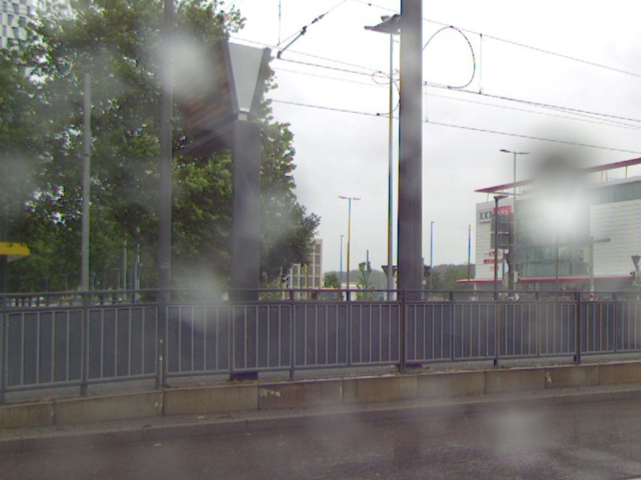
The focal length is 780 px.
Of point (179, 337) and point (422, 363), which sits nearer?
point (179, 337)

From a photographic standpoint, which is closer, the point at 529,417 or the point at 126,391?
the point at 126,391

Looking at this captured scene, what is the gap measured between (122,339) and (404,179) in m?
3.97

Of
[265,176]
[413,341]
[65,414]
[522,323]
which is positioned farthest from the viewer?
[265,176]

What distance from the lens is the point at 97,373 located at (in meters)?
7.71

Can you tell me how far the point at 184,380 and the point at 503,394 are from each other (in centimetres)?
377

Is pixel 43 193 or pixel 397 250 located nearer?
pixel 397 250

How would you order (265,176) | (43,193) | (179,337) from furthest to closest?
(265,176)
(43,193)
(179,337)

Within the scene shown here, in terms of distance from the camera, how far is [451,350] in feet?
31.2

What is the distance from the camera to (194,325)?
8068 mm

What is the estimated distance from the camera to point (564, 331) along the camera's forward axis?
10.4m

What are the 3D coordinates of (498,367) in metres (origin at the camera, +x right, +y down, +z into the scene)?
(2.24, 1.55, 9.58)

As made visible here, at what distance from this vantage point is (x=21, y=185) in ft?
119

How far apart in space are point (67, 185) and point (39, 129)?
3.11 metres

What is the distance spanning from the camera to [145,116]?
36.7 m

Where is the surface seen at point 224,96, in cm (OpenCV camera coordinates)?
(-102, -150, 875)

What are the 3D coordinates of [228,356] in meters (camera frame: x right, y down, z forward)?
(-0.95, 1.18, 8.22)

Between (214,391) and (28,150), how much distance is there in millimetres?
29269

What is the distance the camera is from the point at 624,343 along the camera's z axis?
35.6ft

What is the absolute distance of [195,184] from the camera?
115 ft

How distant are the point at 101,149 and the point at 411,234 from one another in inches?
1175

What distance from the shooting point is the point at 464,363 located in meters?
9.58

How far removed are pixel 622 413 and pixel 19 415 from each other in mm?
7745
